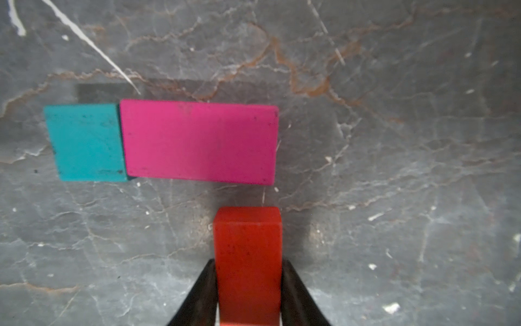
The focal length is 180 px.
Homework: in the wrist camera image, how far above or below the gripper axis is the magenta rectangular block at (205, 141)? Answer in inches.
Answer: 2.5 in up.
Homework: in the wrist camera image, how far above or below the gripper axis is the red block at (247, 228)? Answer in inches.
Answer: 1.3 in up.
Homework: in the wrist camera image, how far above or below the gripper axis is the teal block at (84, 127)? Answer in inches.
Answer: 2.7 in up.
